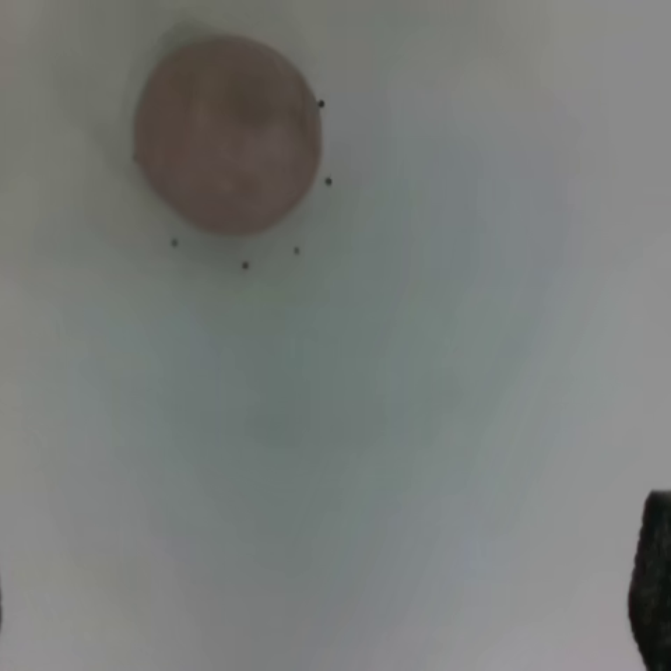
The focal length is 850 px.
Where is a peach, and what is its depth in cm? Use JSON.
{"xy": [227, 133], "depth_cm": 28.5}
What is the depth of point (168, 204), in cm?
31.5
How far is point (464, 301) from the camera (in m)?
0.328
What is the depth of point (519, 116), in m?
0.342
